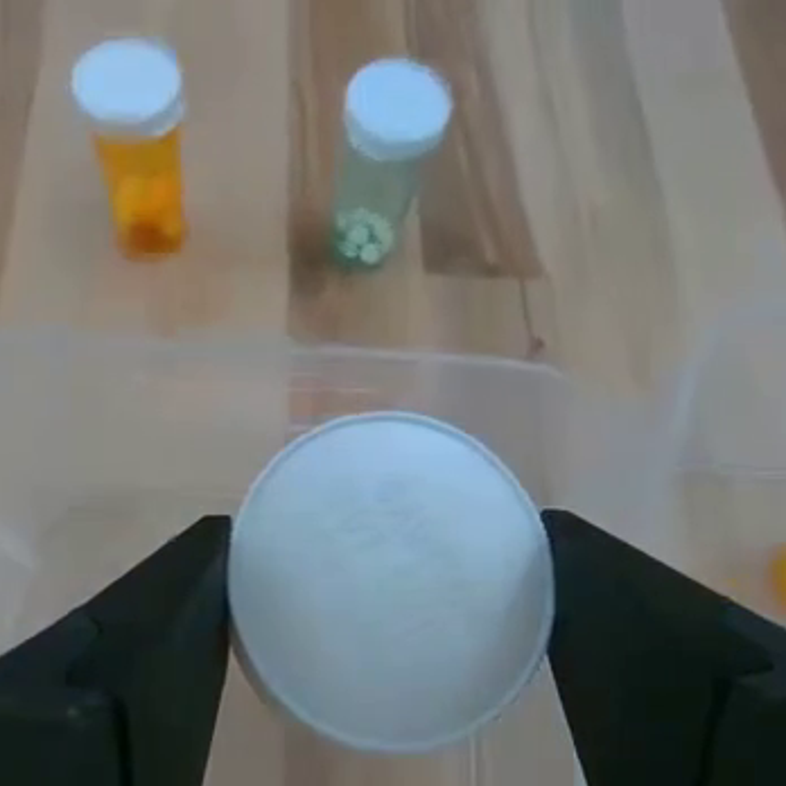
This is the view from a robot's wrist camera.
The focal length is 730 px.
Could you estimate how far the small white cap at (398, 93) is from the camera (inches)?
About 7 in.
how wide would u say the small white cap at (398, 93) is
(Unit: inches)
About 1 in.
